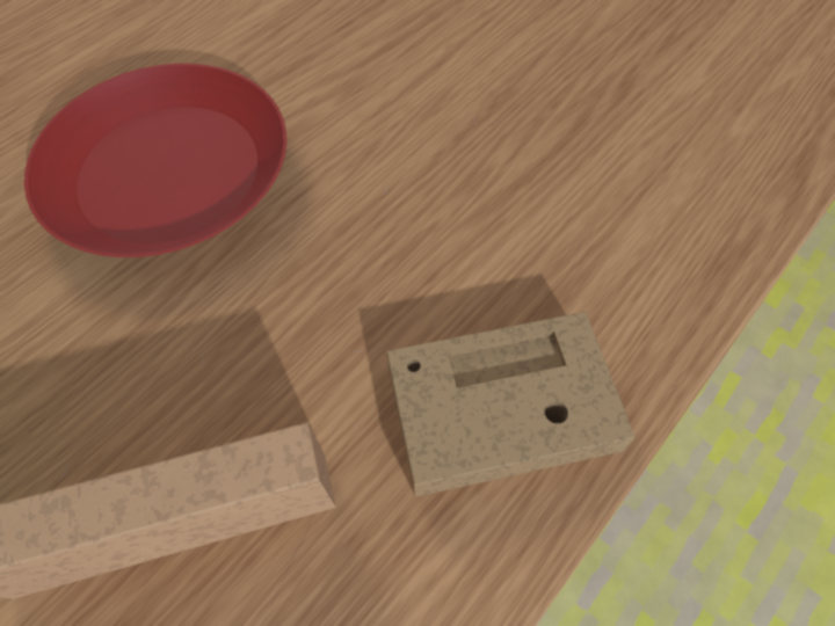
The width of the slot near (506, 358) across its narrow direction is 1.7 centimeters.
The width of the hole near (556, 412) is 1.0 centimeters.
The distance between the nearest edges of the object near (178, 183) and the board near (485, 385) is 9.9 centimeters.
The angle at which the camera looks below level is 61 deg.
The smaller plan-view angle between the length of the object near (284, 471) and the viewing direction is 76 deg.
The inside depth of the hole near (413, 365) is 0.9 centimeters.
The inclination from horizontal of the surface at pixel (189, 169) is 0 deg.
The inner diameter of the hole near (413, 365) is 0.6 centimeters.
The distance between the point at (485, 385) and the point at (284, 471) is 8.7 centimeters.
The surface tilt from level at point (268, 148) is 39 deg.
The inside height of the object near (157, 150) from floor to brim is 1.5 centimeters.
